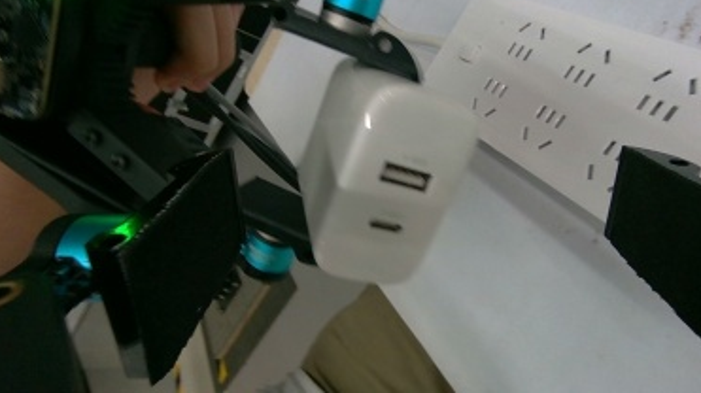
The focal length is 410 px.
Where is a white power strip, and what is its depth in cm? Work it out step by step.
Location: (579, 87)
Edge pixels: (586, 209), (636, 33)
Span in the image = √((636 − 586)² + (209 − 33)²) = 183 px
Physical span ≈ 9.1 cm
Depth = focal length × physical span / span in the image = 410 × 9.1 / 183 = 20.4 cm
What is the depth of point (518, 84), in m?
0.238
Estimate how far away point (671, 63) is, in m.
0.186
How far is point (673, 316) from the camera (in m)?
0.183
